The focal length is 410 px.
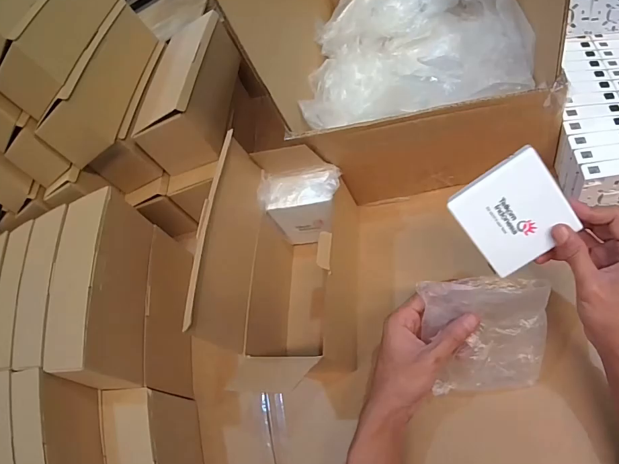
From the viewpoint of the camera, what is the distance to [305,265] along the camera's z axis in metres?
0.529

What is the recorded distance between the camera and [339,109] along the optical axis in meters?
0.473

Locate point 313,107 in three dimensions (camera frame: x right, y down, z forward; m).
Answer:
(-0.001, -0.138, 0.455)

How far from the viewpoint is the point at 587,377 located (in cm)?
34.5

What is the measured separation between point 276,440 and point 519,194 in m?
0.379

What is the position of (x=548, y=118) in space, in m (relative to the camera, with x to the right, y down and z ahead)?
(0.249, -0.124, 0.374)

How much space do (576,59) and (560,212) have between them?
291 mm

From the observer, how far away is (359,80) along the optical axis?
19.01 inches

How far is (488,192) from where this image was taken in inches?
12.10

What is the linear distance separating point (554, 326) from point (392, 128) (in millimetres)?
281

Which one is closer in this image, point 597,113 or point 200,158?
point 597,113

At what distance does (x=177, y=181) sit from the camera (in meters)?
0.553

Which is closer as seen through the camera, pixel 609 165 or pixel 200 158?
pixel 609 165

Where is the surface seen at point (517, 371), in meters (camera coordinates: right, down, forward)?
(0.194, 0.141, 0.351)

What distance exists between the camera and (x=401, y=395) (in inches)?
13.54

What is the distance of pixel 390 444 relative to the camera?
1.137ft

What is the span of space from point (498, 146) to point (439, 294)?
18.8cm

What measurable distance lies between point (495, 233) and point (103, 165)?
0.496 metres

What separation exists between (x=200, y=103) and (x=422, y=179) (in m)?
0.304

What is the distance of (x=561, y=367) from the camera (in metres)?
0.360
